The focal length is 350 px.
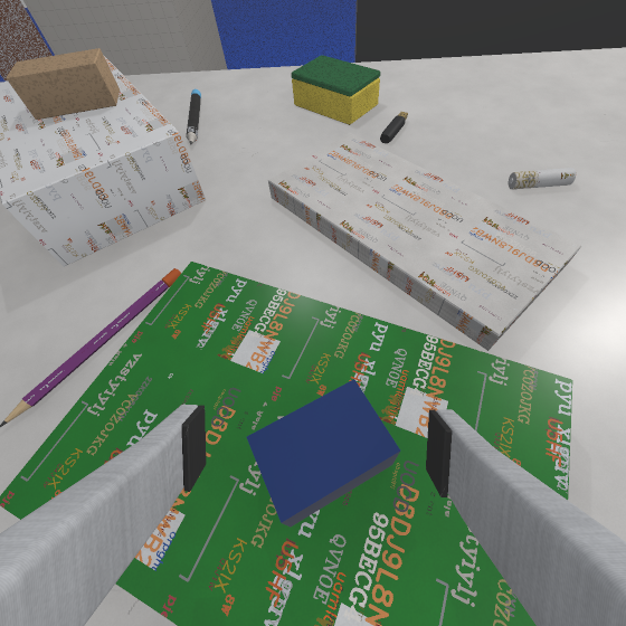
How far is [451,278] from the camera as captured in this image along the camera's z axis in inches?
9.24

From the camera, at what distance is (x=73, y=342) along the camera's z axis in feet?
0.826

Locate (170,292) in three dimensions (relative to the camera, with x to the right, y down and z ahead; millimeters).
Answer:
(-94, -14, 229)

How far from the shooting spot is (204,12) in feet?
5.072

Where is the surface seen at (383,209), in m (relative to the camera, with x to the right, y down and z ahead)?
(0.057, -0.082, 0.278)

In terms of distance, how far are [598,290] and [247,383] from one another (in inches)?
9.79

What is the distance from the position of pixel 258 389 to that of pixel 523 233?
8.57 inches

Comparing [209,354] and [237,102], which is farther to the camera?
[237,102]

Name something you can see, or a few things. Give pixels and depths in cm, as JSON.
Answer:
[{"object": "book", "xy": [230, 513], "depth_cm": 15.5}, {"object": "box", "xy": [426, 235], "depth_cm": 25.9}, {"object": "battery", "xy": [541, 178], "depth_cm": 29.9}, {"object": "pencil", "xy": [92, 347], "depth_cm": 24.0}, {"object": "plug", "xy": [394, 127], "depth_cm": 36.1}, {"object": "block", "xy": [322, 452], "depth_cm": 14.0}]

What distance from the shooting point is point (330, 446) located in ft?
0.462

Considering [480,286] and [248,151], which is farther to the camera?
[248,151]

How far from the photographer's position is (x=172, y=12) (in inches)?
51.18

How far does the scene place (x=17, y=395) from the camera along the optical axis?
0.231 m

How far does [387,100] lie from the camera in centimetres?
41.6

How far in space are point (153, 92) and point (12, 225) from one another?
266mm

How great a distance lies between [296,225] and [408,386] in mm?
180

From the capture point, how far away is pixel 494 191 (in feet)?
1.021

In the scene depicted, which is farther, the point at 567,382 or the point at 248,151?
the point at 248,151
